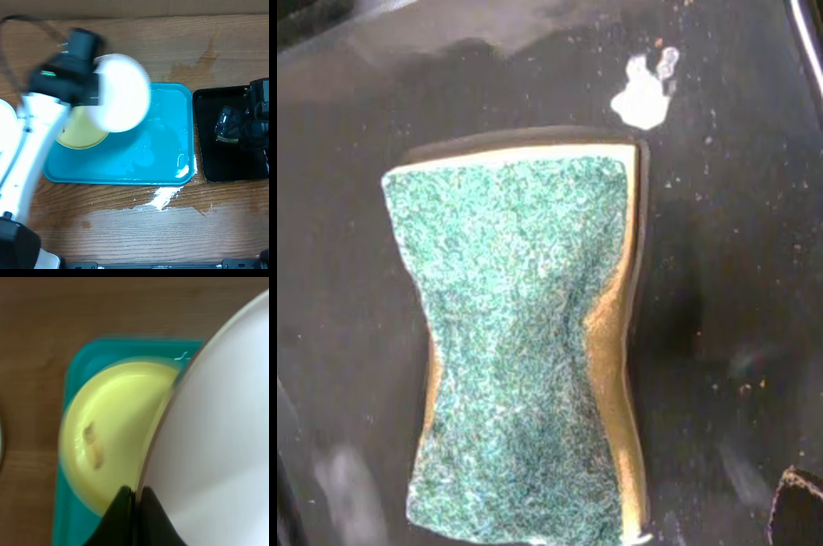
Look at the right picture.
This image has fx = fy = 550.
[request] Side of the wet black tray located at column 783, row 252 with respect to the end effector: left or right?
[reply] right
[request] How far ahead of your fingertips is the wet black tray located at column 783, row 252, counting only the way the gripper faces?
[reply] 51 mm
